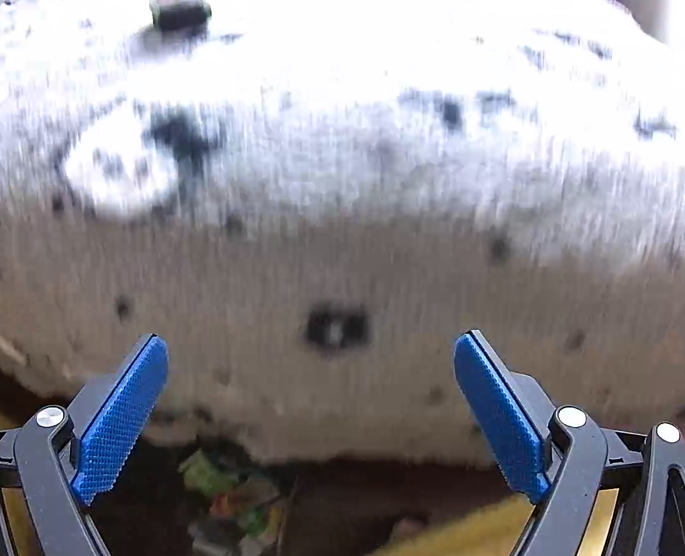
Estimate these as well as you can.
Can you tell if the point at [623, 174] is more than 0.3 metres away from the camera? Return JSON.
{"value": false}
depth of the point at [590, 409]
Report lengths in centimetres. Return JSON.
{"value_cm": 18.2}
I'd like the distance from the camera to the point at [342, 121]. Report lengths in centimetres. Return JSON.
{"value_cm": 17.8}
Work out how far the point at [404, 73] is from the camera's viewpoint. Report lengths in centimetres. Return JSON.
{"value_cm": 21.4}
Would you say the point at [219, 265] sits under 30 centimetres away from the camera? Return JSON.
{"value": true}
